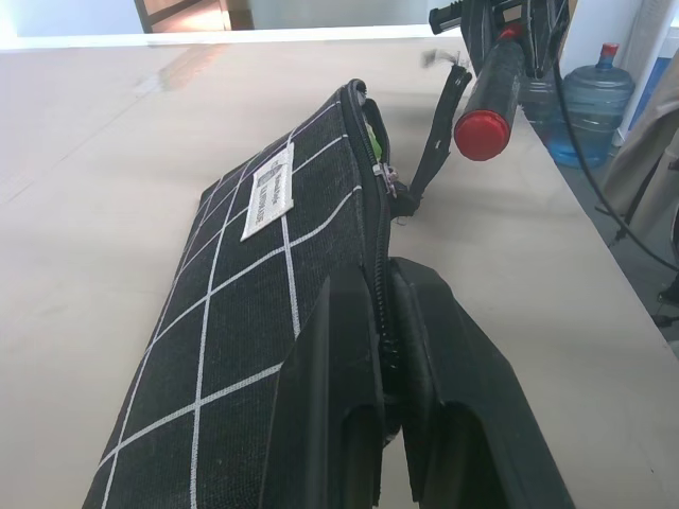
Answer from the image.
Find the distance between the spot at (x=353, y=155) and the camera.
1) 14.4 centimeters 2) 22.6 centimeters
1
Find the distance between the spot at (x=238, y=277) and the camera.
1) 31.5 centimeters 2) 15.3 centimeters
2
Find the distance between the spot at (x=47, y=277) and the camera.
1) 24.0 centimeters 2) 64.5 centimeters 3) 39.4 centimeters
1
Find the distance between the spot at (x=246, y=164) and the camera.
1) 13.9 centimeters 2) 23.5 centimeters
2
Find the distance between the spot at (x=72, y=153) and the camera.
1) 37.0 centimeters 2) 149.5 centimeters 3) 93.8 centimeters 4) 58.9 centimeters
1
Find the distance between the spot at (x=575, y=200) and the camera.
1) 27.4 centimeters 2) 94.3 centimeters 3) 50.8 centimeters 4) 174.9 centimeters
1
